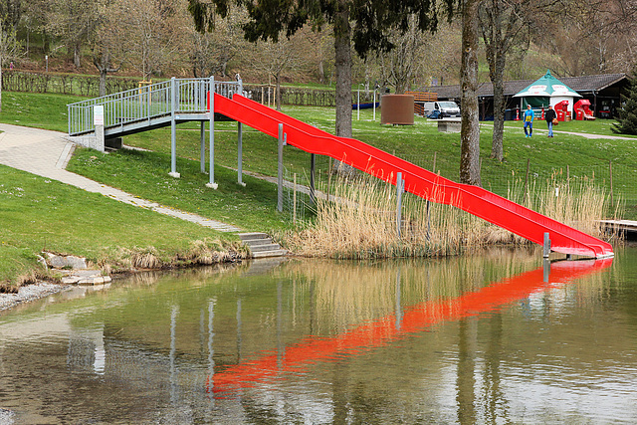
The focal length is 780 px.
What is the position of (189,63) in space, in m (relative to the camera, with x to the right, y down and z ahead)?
(-10.38, -12.02, 63.03)

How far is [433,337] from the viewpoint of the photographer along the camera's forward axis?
36.1ft

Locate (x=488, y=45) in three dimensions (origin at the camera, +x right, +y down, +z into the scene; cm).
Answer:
(709, -699, 3272)

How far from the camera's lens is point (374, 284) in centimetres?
1553

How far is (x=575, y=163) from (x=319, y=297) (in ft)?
84.4

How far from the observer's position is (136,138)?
31188 mm

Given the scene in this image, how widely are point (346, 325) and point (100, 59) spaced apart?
50.6 metres

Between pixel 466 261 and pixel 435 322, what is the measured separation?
6.83 meters

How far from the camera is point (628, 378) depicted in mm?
8938

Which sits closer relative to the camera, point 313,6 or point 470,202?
point 470,202

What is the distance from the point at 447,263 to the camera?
60.1 feet

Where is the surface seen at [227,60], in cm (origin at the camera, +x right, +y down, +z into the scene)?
(-721, -1205, 6194)

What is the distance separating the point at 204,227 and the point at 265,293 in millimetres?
5341

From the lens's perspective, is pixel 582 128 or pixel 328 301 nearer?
pixel 328 301

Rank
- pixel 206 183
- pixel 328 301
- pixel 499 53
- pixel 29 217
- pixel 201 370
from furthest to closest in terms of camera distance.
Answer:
pixel 499 53, pixel 206 183, pixel 29 217, pixel 328 301, pixel 201 370

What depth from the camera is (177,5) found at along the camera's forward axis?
182 feet

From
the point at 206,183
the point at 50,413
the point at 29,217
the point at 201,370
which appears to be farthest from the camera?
the point at 206,183

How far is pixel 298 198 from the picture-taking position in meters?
24.3

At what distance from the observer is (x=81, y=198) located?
2028cm

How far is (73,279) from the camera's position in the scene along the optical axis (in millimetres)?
14953

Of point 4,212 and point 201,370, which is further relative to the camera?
point 4,212

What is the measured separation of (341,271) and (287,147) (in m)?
17.9

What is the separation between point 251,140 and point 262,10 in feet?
27.6
